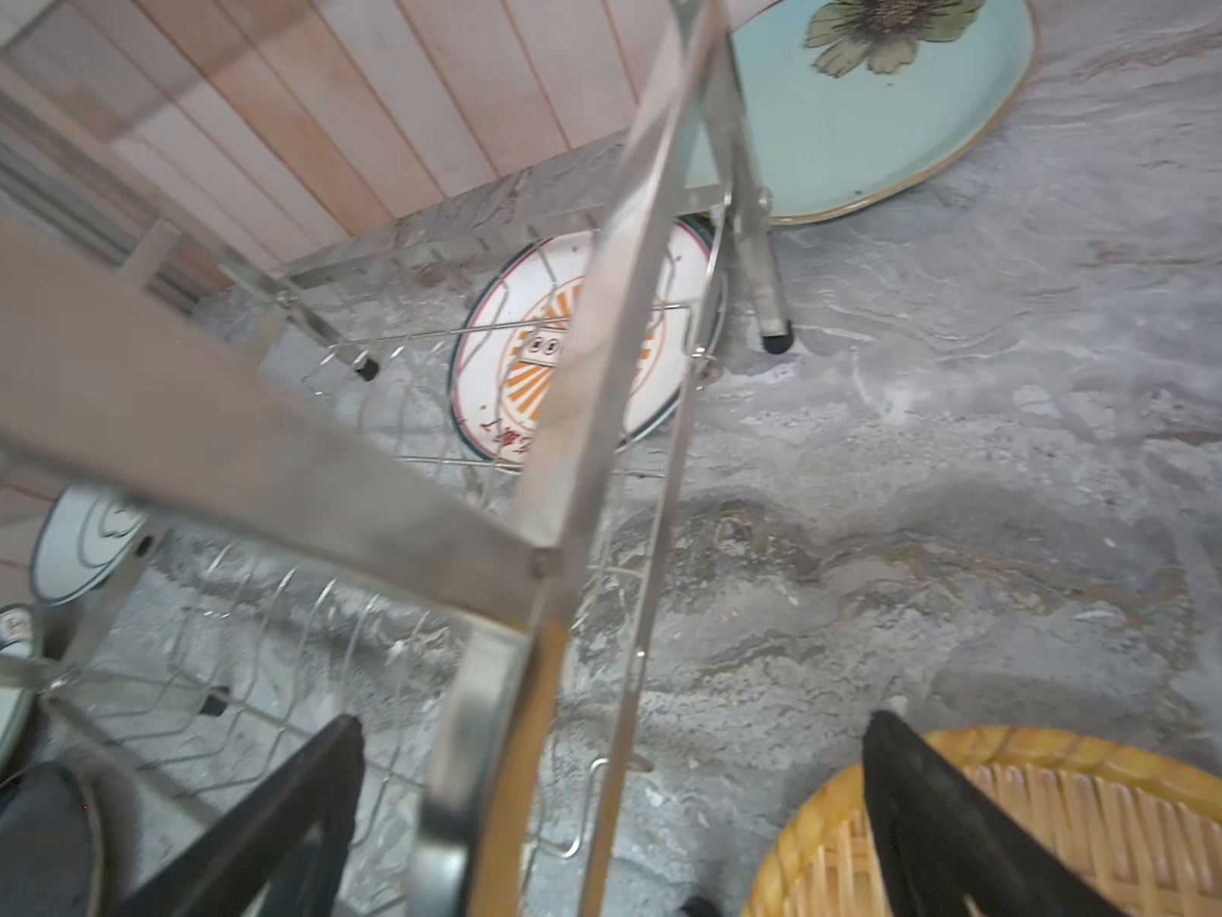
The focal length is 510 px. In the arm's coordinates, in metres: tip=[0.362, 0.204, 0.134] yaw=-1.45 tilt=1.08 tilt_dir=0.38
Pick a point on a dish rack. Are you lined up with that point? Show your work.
Dish rack: pixel (511, 635)
Where the gripper would land if lowered straight down: (604, 742)
Error right in the picture ≈ -0.001 m
Error up in the picture ≈ 0.012 m
Picture right, in the arm's axes = (cos(yaw), sin(yaw)) = (cos(-1.45), sin(-1.45)) = (0.121, -0.993)
Picture up, in the arm's axes = (-sin(yaw), cos(yaw)) = (0.993, 0.121)
Move = error right · picture right + error up · picture up = -0.001 · (0.121, -0.993) + 0.012 · (0.993, 0.121) = (0.012, 0.002) m
Goal = tip + move = (0.362, 0.204) + (0.012, 0.002) = (0.374, 0.206) m
Distance to move = √(0.012² + 0.002²) = 0.012 m
Lined up (within 0.02 m)? 0.012 < 0.02, so yes
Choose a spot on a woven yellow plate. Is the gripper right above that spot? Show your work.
Woven yellow plate: pixel (1183, 845)
Where the gripper would land if lowered straight down: (604, 742)
Error right in the picture ≈ 0.110 m
Error up in the picture ≈ -0.018 m
Picture right, in the arm's axes = (cos(yaw), sin(yaw)) = (cos(-1.45), sin(-1.45)) = (0.121, -0.993)
Picture up, in the arm's axes = (-sin(yaw), cos(yaw)) = (0.993, 0.121)
Move = error right · picture right + error up · picture up = 0.110 · (0.121, -0.993) + (-0.018) · (0.993, 0.121) = (-0.005, -0.111) m
Goal = tip + move = (0.362, 0.204) + (-0.005, -0.111) = (0.357, 0.093) m
Distance to move = √((-0.005)² + (-0.111)²) = 0.111 m
Lined up (within 0.02 m)? 0.111 ≥ 0.02, so no
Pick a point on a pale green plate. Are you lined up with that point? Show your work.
Pale green plate: pixel (852, 135)
Where the gripper would land if lowered straight down: (604, 742)
Error right in the picture ≈ 0.108 m
Error up in the picture ≈ 0.298 m
Picture right, in the arm's axes = (cos(yaw), sin(yaw)) = (cos(-1.45), sin(-1.45)) = (0.121, -0.993)
Picture up, in the arm's axes = (-sin(yaw), cos(yaw)) = (0.993, 0.121)
Move = error right · picture right + error up · picture up = 0.108 · (0.121, -0.993) + 0.298 · (0.993, 0.121) = (0.309, -0.071) m
Goal = tip + move = (0.362, 0.204) + (0.309, -0.071) = (0.671, 0.133) m
Distance to move = √(0.309² + (-0.071)²) = 0.317 m
Lined up (within 0.02 m)? 0.317 ≥ 0.02, so no
